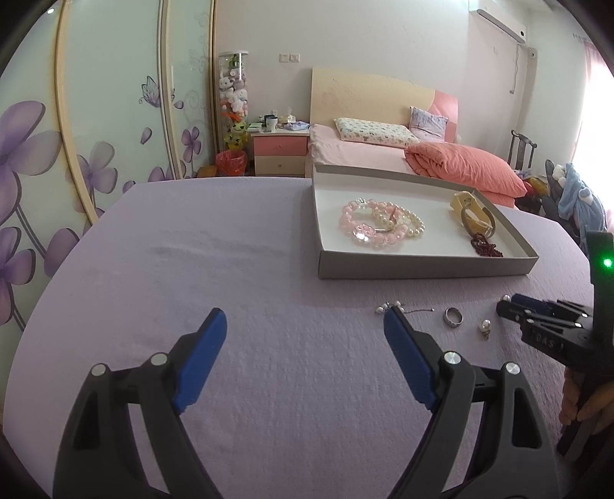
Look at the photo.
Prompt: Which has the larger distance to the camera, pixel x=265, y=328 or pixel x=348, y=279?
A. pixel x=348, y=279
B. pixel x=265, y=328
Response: A

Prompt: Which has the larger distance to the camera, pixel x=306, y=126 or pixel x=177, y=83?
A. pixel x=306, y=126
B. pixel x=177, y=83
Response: A

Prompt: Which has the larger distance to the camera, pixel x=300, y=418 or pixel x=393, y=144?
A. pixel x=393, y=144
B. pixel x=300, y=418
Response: A

